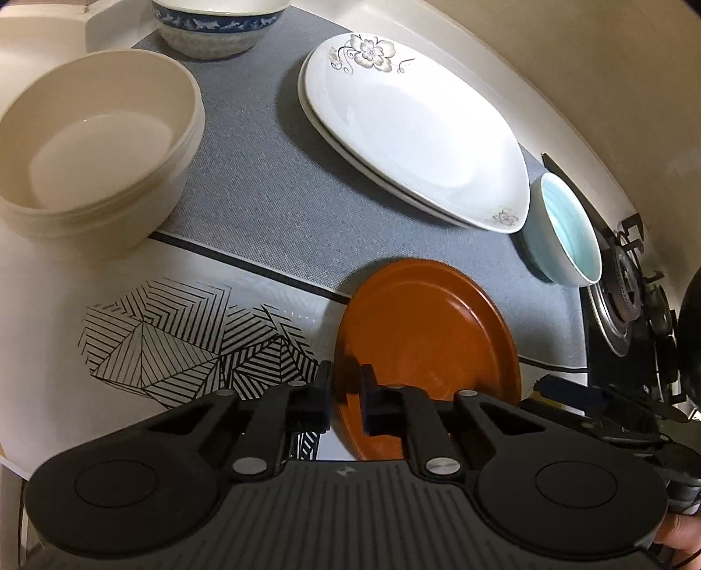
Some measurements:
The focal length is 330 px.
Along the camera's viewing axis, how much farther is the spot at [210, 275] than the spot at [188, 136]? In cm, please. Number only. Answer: 3.7
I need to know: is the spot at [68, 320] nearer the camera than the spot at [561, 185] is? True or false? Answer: True.
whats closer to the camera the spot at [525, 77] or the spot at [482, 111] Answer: spot at [482, 111]
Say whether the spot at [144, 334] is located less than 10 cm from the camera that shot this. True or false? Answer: False.
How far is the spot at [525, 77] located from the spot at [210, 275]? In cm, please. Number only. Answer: 54.4
